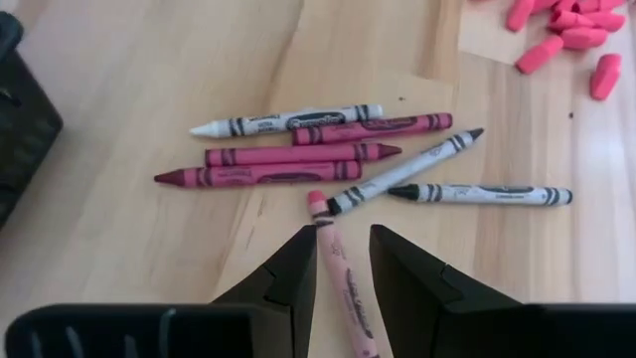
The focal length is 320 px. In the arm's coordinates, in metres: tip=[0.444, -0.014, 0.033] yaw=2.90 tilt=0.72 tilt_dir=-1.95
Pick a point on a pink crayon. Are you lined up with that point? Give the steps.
Pink crayon: pixel (330, 239)
Spot straight below the gripper: (331, 249)
Error right in the picture ≈ 0.000 m
Error up in the picture ≈ 0.004 m
Picture right, in the arm's axes = (cos(yaw), sin(yaw)) = (cos(2.90), sin(2.90)) = (-0.971, 0.239)
Picture up, in the arm's axes = (-sin(yaw), cos(yaw)) = (-0.239, -0.971)
Move = error right · picture right + error up · picture up = 0.000 · (-0.971, 0.239) + 0.004 · (-0.239, -0.971) = (-0.001, -0.004) m
Target = tip + move = (0.444, -0.014) + (-0.001, -0.004) = (0.443, -0.018) m
Distance to move = √((-0.001)² + (-0.004)²) = 0.004 m
Lined up (within 0.02 m)? 0.004 < 0.02, so yes
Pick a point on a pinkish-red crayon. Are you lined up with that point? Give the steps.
Pinkish-red crayon: pixel (376, 128)
Spot straight below the gripper: (331, 249)
Error right in the picture ≈ 0.022 m
Error up in the picture ≈ 0.057 m
Picture right, in the arm's axes = (cos(yaw), sin(yaw)) = (cos(2.90), sin(2.90)) = (-0.971, 0.239)
Picture up, in the arm's axes = (-sin(yaw), cos(yaw)) = (-0.239, -0.971)
Move = error right · picture right + error up · picture up = 0.022 · (-0.971, 0.239) + 0.057 · (-0.239, -0.971) = (-0.035, -0.050) m
Target = tip + move = (0.444, -0.014) + (-0.035, -0.050) = (0.409, -0.064) m
Distance to move = √((-0.035)² + (-0.050)²) = 0.061 m
Lined up (within 0.02 m)? 0.061 ≥ 0.02, so no
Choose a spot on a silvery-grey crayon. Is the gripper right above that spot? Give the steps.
Silvery-grey crayon: pixel (361, 193)
Spot straight below the gripper: (331, 249)
Error right in the picture ≈ 0.014 m
Error up in the picture ≈ 0.024 m
Picture right, in the arm's axes = (cos(yaw), sin(yaw)) = (cos(2.90), sin(2.90)) = (-0.971, 0.239)
Picture up, in the arm's axes = (-sin(yaw), cos(yaw)) = (-0.239, -0.971)
Move = error right · picture right + error up · picture up = 0.014 · (-0.971, 0.239) + 0.024 · (-0.239, -0.971) = (-0.019, -0.020) m
Target = tip + move = (0.444, -0.014) + (-0.019, -0.020) = (0.425, -0.034) m
Distance to move = √((-0.019)² + (-0.020)²) = 0.028 m
Lined up (within 0.02 m)? 0.028 ≥ 0.02, so no
